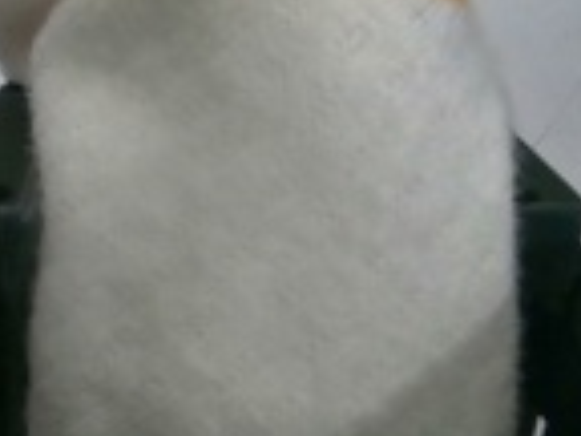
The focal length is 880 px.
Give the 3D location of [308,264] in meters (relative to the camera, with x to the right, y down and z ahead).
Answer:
(0.001, 0.004, 0.072)

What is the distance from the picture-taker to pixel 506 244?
0.262 feet

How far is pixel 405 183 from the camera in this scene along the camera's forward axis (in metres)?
0.07

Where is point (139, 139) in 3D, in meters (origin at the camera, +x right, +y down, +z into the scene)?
(-0.013, -0.007, 0.075)

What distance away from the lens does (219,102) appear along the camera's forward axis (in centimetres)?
7.3

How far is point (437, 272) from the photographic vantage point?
0.242 ft

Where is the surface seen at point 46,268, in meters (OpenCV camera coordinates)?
(-0.022, 0.005, 0.078)

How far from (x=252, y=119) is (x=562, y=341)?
0.128 ft

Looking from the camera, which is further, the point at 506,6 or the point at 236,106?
the point at 506,6

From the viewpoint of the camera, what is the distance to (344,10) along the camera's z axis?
0.233 feet

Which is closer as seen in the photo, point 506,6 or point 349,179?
point 349,179

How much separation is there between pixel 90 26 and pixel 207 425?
0.04m

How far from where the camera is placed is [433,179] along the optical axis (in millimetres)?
73

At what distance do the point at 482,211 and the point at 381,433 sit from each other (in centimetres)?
2.0

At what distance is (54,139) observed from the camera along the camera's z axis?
0.08 meters

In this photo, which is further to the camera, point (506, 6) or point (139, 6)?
point (506, 6)

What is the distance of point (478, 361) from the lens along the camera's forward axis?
3.05 inches

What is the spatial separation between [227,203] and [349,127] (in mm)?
12

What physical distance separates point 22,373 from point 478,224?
0.144 feet

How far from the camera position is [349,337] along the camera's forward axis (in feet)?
0.24
